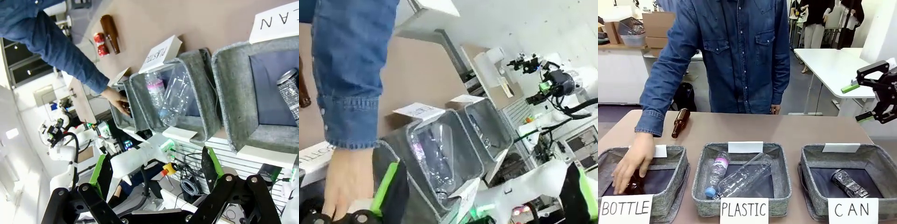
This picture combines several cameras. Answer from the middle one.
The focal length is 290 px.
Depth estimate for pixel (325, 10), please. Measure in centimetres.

About 35.7 centimetres.

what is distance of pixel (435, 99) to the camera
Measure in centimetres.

About 102.3 centimetres.

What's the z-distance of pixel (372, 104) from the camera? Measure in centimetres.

About 40.2 centimetres.

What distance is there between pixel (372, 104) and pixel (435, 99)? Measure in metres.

About 0.626 metres.

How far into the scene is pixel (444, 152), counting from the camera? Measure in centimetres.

About 88.7 centimetres.

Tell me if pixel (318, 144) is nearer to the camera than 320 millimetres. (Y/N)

N.

